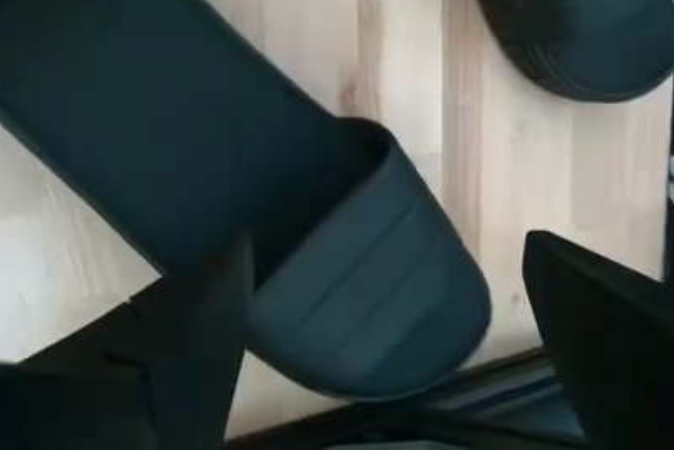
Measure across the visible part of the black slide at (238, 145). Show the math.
True span: about 9.2 cm
Endpoints: (144, 256), (293, 83)
Apparent span = sqrt((293 - 144)^2 + (256 - 83)^2) = 228 px
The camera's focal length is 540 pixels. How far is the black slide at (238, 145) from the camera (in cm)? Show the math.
Distance = focal length * true span / apparent span = 540 * 9.2 / 228 = 21.8 cm
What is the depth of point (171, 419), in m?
0.066
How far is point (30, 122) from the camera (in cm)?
18.9
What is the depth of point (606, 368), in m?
0.079
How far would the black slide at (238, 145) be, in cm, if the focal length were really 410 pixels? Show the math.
Distance = focal length * true span / apparent span = 410 * 9.2 / 228 = 16.5 cm
